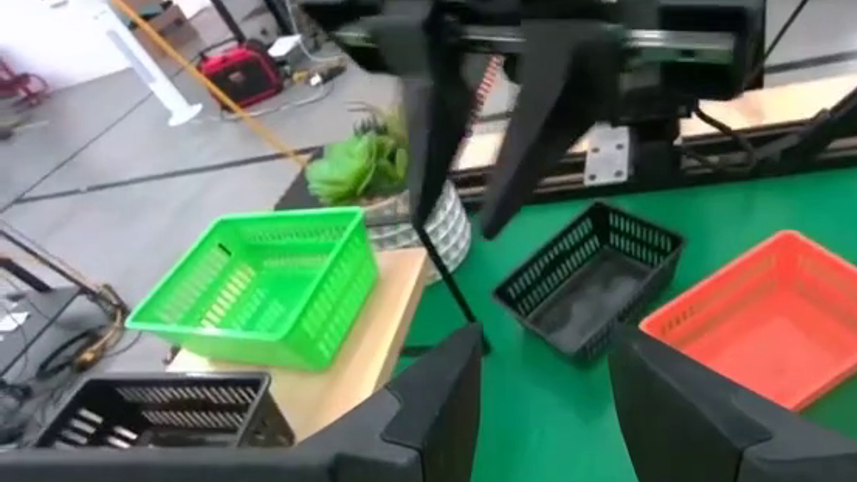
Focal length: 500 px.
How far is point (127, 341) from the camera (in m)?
2.04
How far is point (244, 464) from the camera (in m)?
0.04
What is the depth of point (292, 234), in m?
0.39
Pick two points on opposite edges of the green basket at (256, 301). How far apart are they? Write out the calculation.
Actual span ~ 15.8 cm
Edge pixels: (154, 289), (371, 289)
Apparent span = 371 - 154 = 217 px
